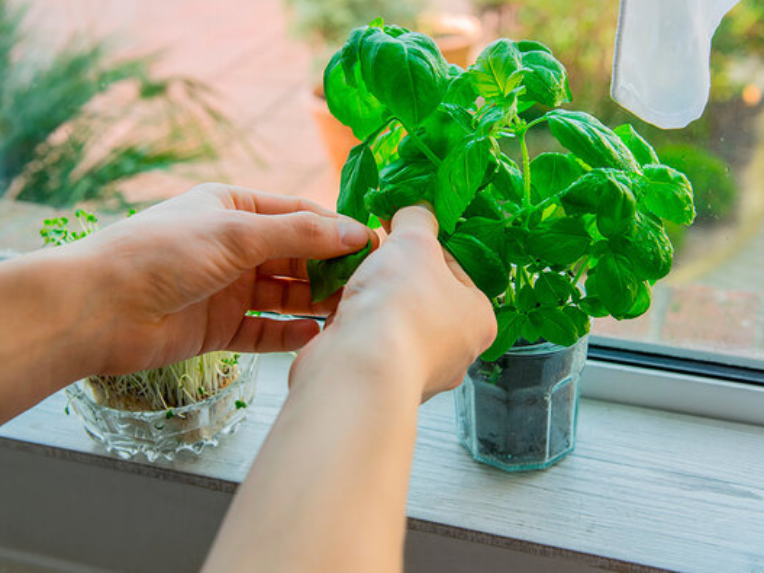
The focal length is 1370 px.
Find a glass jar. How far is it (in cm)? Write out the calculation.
Position in the image: (165, 422)
Opposite edges: (86, 430), (250, 404)
Span in the image = √((250 - 86)² + (430 - 404)²) = 166 px
Actual span ≈ 10.6 cm
Distance from the camera = focal length × actual span / span in the image = 1370 × 10.6 / 166 = 87.5 cm
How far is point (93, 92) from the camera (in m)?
1.18
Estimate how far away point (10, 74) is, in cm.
120.1
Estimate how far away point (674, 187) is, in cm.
73.3
